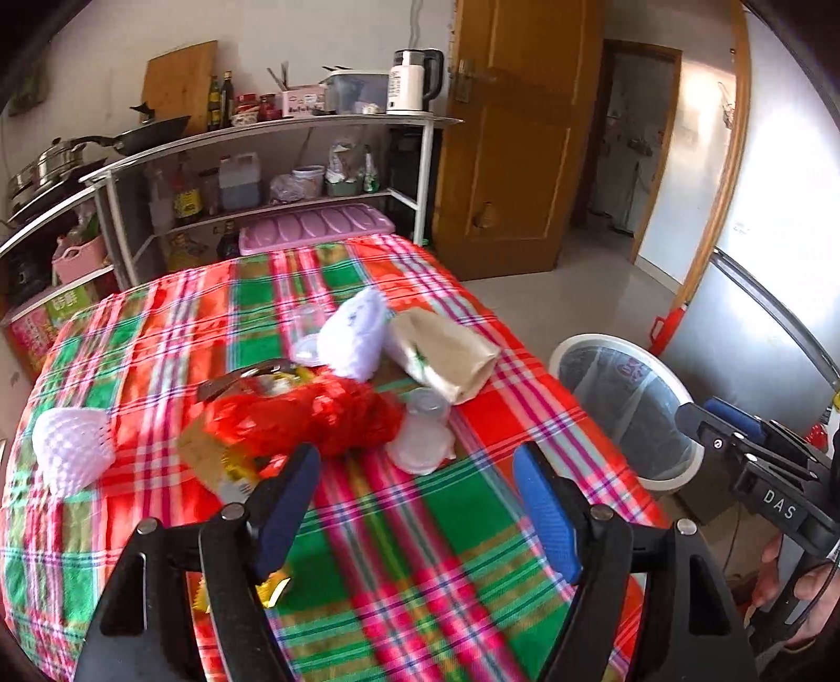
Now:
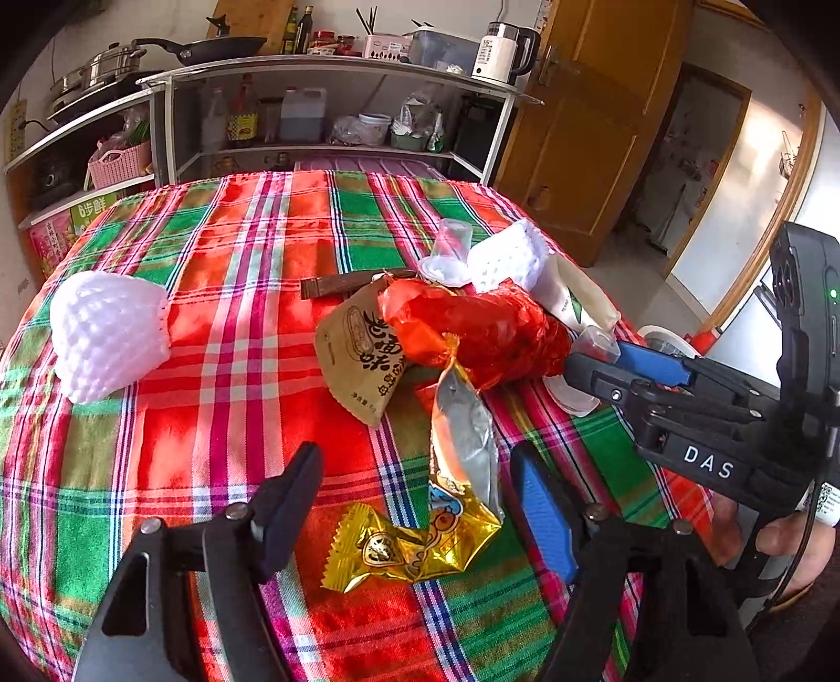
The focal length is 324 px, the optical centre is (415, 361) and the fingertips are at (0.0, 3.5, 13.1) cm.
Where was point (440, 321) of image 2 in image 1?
[238, 430]
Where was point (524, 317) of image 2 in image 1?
[317, 408]
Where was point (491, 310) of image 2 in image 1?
[286, 409]
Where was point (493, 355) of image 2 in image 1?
[287, 447]
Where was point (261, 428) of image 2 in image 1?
[170, 506]
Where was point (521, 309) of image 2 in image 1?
[316, 400]
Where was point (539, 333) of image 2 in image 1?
[332, 419]
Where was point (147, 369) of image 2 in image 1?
[101, 470]
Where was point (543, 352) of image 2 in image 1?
[353, 429]
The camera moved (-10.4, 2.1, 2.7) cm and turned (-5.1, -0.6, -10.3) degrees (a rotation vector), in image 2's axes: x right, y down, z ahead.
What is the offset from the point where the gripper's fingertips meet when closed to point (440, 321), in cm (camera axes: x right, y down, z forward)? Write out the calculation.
Match in image 1: (238, 430)
Lens distortion: too large to triangulate
Estimated depth ≈ 12.3 cm
Right of the camera = (x − centre x) × depth ÷ focal length = (440 − 415) × 12.3 ÷ 324 = 0.9 cm
Down from the camera = (y − centre y) × depth ÷ focal length = (321 − 361) × 12.3 ÷ 324 = -1.5 cm
Offset = (right, down, depth) − fingertips = (0.9, -1.5, 12.3) − (0.0, 3.5, 13.1) = (0.9, -5.0, -0.8) cm
Between the fingers? no
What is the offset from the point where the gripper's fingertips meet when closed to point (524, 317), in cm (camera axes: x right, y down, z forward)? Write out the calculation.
Match in image 1: (317, 408)
Lens distortion: small
Without the rotation = (317, 408) rotated by (5.1, 0.6, 10.3) degrees = (317, 361)
Shift in x = 317 − 524 = -207 px
Pixels from centre = 317 − 415 = -98 px
Depth = (focal length × move right − pixels from centre × move ahead) ÷ shift = (324 × (-10.4) − (-98) × 2.7) ÷ (-207) = (-3369.6 − (-264.6)) ÷ (-207) = -3105 ÷ (-207) = 15.0 cm
Right of the camera ≈ 5.3 cm
Down from the camera ≈ -2.1 cm
Offset = (right, down, depth) − fingertips = (5.3, -2.1, 15.0) − (0.0, 3.5, 13.1) = (5.3, -5.6, 1.9) cm
Between the fingers? no
